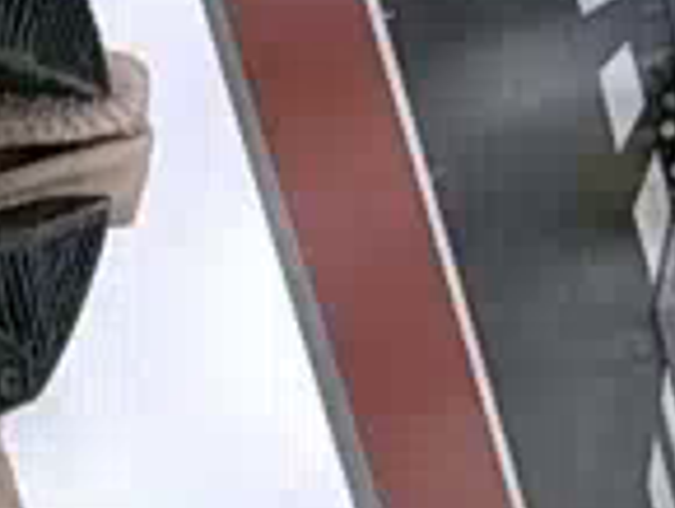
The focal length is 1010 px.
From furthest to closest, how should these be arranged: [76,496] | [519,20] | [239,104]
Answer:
1. [519,20]
2. [239,104]
3. [76,496]

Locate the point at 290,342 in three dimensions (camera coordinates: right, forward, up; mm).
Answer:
(-21, 509, -43)

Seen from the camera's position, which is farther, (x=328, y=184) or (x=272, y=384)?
(x=328, y=184)

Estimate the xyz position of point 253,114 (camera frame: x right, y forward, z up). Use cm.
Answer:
(-17.8, 221.5, 30.7)

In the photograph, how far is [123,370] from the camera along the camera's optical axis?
0.402m

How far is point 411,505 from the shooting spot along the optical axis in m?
2.594

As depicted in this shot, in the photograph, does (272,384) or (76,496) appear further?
(272,384)

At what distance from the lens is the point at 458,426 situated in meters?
2.996

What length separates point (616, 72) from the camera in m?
6.995

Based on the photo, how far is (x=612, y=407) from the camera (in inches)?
188.99

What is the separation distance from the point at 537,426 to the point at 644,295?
2.782m

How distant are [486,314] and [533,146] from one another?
1322 millimetres

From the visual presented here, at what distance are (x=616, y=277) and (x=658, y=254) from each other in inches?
65.75

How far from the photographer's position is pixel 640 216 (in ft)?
22.010

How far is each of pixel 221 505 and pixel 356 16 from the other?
256.0 centimetres

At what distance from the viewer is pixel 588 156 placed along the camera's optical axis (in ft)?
18.101

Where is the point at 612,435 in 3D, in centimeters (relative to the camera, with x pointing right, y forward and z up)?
(128.2, 467.9, -84.1)

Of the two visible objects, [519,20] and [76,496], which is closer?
[76,496]

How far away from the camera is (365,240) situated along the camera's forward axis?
2.629 m

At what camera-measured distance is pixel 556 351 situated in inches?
162.03

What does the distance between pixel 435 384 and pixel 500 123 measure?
59.27 inches

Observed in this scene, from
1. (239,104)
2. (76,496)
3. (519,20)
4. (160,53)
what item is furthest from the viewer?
(519,20)

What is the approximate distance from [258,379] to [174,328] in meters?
0.062
